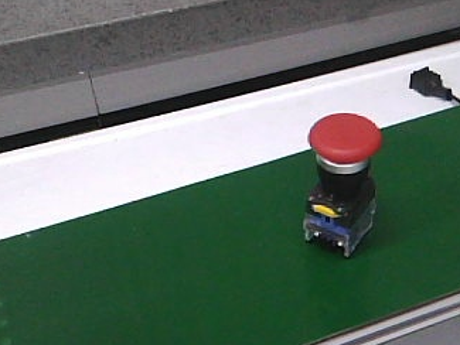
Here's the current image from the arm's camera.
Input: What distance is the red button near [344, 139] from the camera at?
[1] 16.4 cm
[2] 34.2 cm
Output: [2] 34.2 cm
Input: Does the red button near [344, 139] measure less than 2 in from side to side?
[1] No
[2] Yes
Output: [2] Yes
